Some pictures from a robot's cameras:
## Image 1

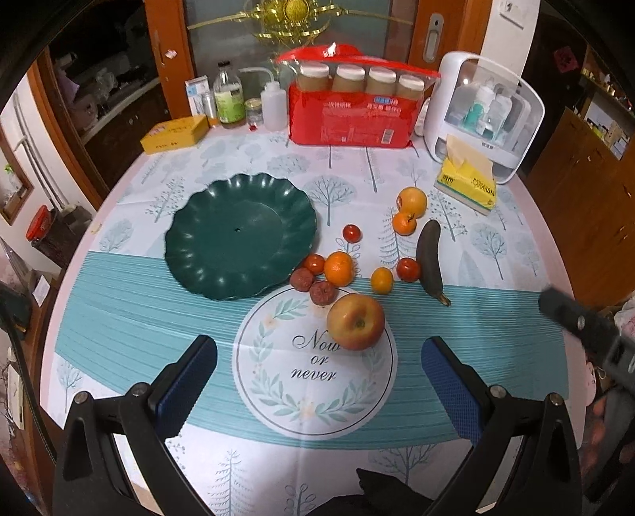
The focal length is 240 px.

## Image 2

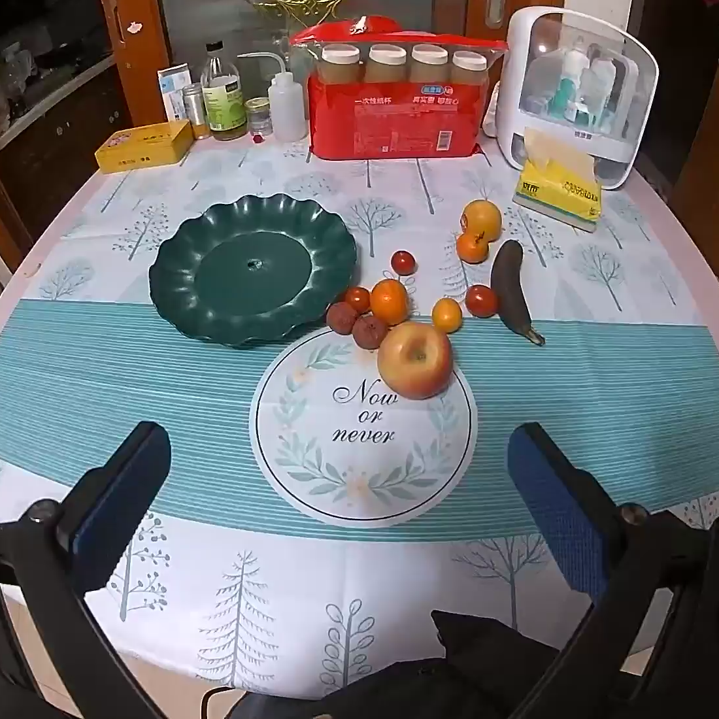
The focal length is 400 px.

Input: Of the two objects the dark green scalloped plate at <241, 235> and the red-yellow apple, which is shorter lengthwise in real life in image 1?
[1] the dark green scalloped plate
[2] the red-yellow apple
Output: 2
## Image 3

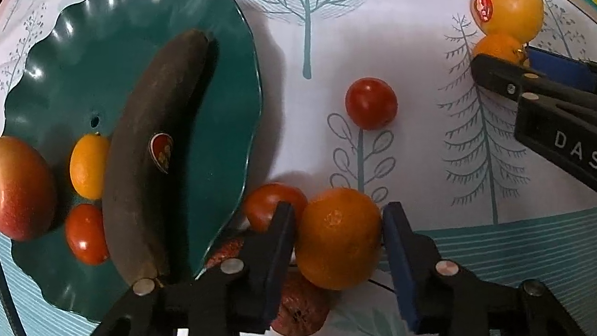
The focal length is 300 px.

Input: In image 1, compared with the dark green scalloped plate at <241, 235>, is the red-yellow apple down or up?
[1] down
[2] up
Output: 1
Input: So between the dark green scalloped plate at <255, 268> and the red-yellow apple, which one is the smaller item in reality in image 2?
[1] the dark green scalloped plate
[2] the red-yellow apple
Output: 2
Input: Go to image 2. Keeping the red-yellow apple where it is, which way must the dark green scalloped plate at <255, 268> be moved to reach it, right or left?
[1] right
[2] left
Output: 1
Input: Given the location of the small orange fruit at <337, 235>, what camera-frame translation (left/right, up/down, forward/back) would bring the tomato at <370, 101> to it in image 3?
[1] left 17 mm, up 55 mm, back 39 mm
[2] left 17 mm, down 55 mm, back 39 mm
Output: 2
